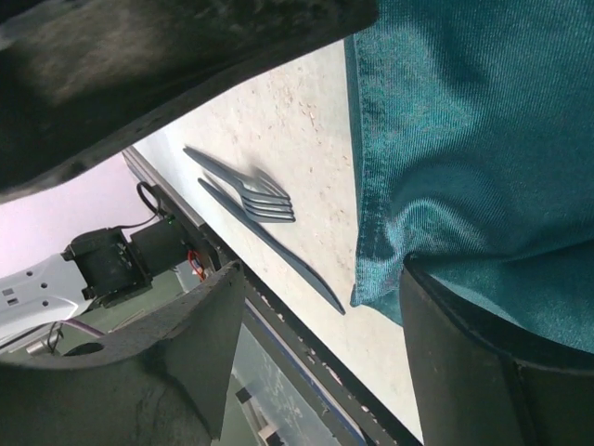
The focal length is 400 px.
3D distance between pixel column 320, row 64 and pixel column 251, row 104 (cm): 7.5
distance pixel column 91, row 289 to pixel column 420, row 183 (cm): 42.5
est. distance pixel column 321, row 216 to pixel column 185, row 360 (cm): 13.3
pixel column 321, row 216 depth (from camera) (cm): 21.0
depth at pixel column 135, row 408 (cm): 6.5
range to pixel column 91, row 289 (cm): 45.0
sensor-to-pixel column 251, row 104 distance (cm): 21.9
